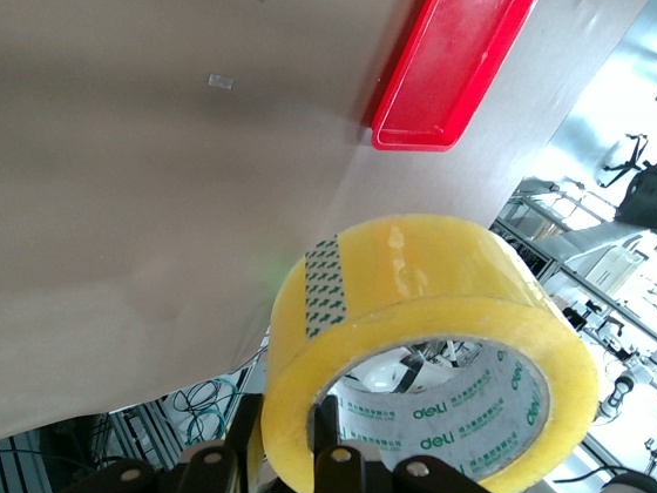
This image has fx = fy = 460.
> Quick one: depth of the point at [306, 26]?
571 millimetres.
> Quick one: depth of the point at [252, 13]?
514 millimetres.
> Quick one: depth of the point at [241, 418]?
141 millimetres.
> Quick one: depth of the point at [6, 182]?
460 millimetres.
> Quick one: depth of the point at [395, 45]?
691 millimetres.
> Quick one: depth of the point at [115, 130]?
499 millimetres.
> Range to the point at [392, 308]?
121 millimetres.
